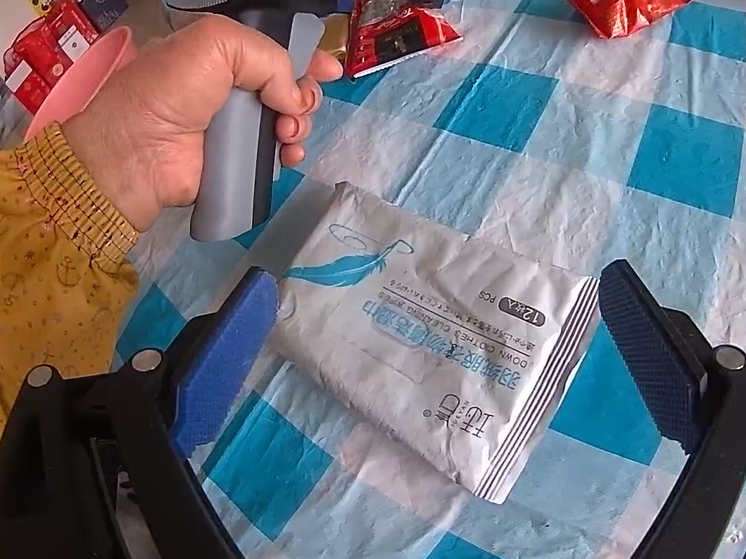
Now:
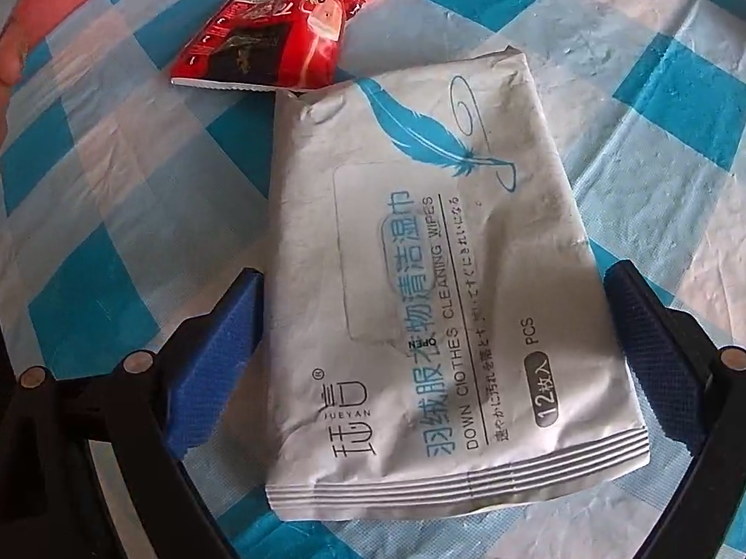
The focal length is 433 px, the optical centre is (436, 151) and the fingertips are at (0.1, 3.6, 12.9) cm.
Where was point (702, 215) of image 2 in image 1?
[493, 190]
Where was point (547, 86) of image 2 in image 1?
[388, 134]
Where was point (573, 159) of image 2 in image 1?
[400, 177]
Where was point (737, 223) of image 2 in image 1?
[525, 188]
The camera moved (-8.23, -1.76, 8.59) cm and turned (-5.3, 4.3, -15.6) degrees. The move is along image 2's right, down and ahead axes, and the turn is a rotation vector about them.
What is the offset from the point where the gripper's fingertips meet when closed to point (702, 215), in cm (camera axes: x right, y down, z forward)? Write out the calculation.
In image 1: (493, 190)
Lens distortion: too large to triangulate
Depth ~ 12.6 cm
Right of the camera ~ 9.1 cm
Down from the camera ~ 2.2 cm
From the fingertips = (right, down, depth) - fingertips = (9.1, 2.2, 12.6) - (0.1, 3.6, 12.9) = (9.0, -1.4, -0.3) cm
Is that point where the fingertips would close? no
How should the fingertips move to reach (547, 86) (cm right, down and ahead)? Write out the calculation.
In image 1: (388, 134)
Lens distortion: small
Corrected for the turn = (388, 134) rotated by (5.3, -4.3, 15.6) degrees = (367, 77)
Parallax in x = 367 - 547 = -180 px
Pixels from centre = 367 - 436 = -69 px
Depth = (focal length * move right - pixels from centre * move ahead) / parallax = (433 * (-8.23) - (-69) * 8.59) / (-180) = (-3563.59 - (-592.71)) / (-180) = -2970.88 / (-180) = 16.5 cm
Right of the camera = (x - centre x) * depth / focal length = (547 - 436) * 16.5 / 433 = 4.2 cm
Down from the camera = (y - centre y) * depth / focal length = (86 - 151) * 16.5 / 433 = -2.5 cm
From the fingertips = (right, down, depth) - fingertips = (4.2, -2.5, 16.5) - (0.1, 3.6, 12.9) = (4.1, -6.1, 3.6) cm
Is that point where the fingertips would close? no
